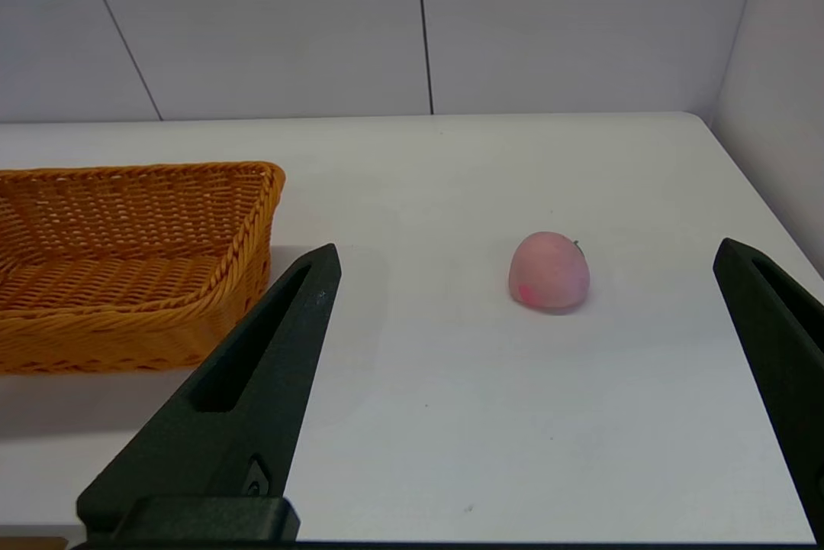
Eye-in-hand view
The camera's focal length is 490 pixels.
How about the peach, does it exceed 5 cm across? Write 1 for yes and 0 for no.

1

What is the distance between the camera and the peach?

It's 37.8 cm away.

